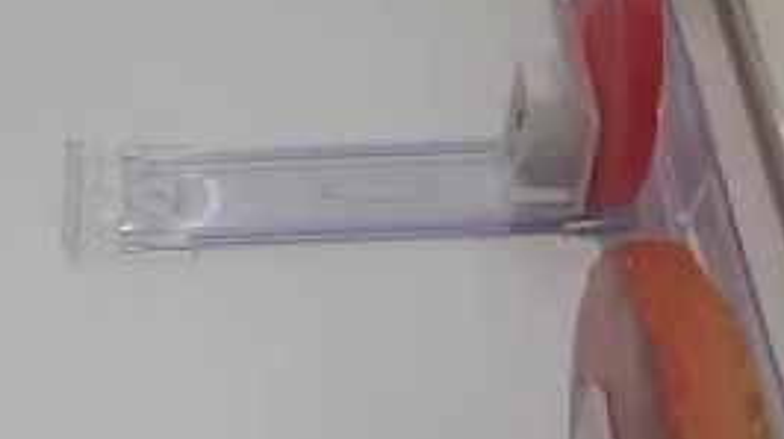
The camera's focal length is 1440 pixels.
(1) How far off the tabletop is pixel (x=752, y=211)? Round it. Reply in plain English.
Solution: Measured up from the tabletop, pixel (x=752, y=211) is at 0 cm.
